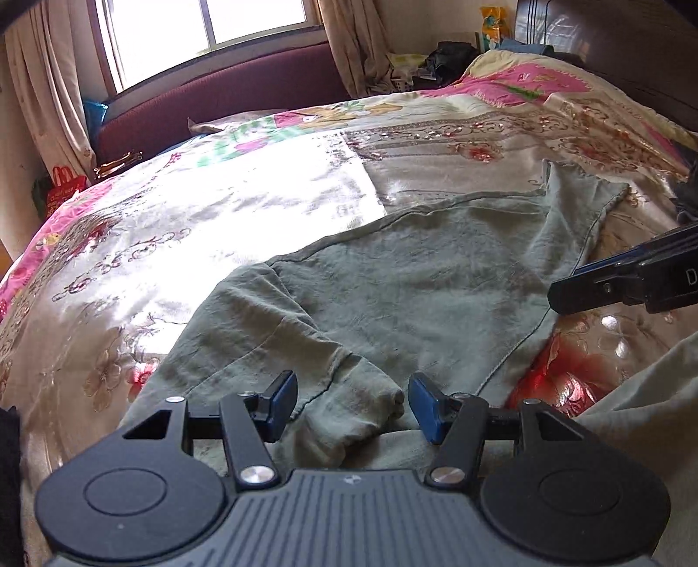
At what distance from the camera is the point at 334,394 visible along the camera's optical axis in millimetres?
163

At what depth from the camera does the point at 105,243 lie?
0.393 meters

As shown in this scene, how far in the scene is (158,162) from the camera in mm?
798

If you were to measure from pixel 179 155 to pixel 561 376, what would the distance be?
1.018m

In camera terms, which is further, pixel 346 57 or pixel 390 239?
pixel 346 57

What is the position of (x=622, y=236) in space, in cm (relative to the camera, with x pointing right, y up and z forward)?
(30.2, 7.4, 26.3)

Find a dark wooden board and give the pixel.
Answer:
[633,57]

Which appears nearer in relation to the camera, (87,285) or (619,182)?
(87,285)

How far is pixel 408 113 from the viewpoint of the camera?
26.35 inches

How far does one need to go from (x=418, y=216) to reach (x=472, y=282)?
3.86 inches

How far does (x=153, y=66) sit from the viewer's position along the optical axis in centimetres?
141.8

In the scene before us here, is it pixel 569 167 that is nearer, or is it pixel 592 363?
pixel 592 363

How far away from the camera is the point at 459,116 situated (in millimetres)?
614

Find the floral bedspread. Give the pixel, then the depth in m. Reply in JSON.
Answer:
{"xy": [244, 210], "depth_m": 0.395}

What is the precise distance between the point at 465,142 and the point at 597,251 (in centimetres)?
34.7

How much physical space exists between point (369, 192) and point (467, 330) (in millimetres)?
233

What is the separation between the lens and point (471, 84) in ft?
2.642

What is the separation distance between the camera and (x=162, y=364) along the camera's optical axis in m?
0.186

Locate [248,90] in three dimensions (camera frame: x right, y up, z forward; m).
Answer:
(-0.606, 1.254, 1.558)
